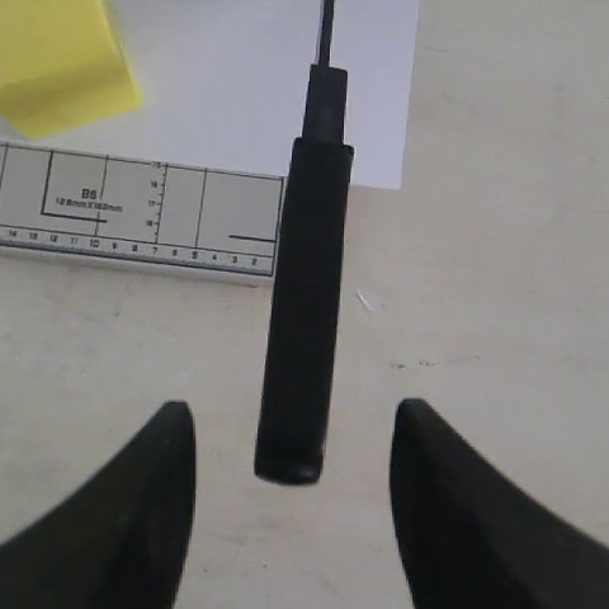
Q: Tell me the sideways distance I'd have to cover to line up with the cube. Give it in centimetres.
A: Left by 10.1cm
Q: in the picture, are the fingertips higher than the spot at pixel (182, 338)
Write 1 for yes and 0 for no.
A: 0
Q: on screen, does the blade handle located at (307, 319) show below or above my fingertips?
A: Above
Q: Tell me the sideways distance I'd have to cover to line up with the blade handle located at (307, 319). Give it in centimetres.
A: Right by 0.4cm
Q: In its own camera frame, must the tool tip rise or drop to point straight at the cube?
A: Up
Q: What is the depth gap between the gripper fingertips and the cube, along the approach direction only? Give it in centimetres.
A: 17.8cm
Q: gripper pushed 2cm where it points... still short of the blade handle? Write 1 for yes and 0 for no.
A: 1
